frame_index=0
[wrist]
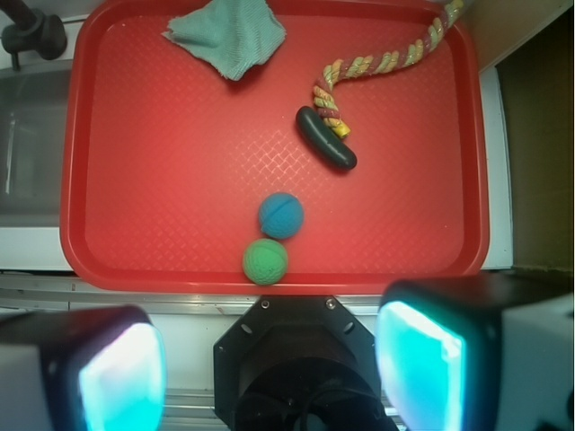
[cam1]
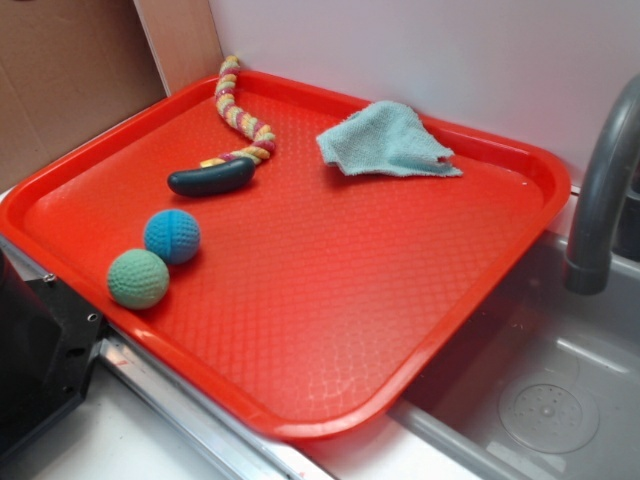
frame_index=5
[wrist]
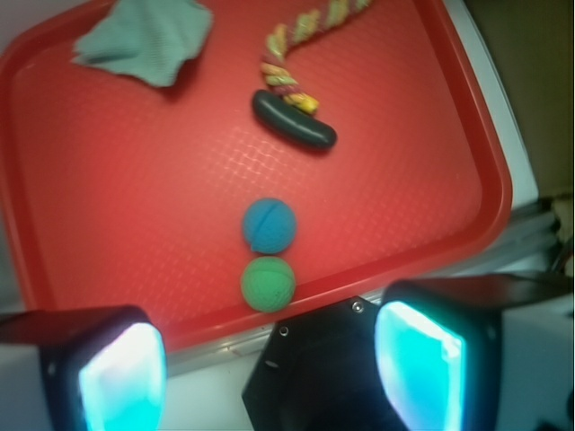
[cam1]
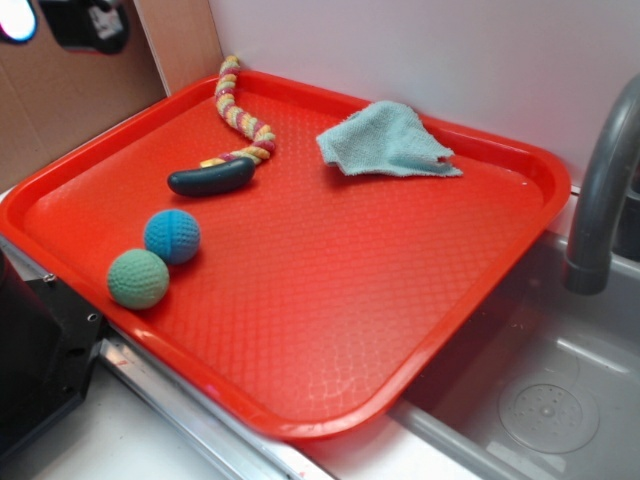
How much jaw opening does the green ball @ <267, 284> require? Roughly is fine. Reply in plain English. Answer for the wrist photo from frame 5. 38 millimetres wide.
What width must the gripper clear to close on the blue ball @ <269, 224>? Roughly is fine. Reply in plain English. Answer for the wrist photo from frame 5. I'd say 38 millimetres.
